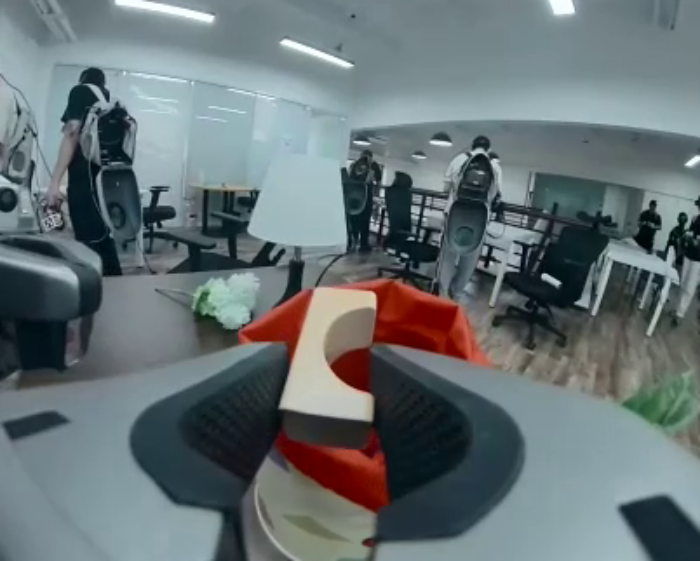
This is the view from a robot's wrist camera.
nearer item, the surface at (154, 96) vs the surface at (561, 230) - the surface at (561, 230)
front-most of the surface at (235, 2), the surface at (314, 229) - the surface at (314, 229)
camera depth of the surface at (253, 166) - 12.9 ft
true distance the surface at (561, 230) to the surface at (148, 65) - 18.8 ft
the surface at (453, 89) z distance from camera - 10.4 ft
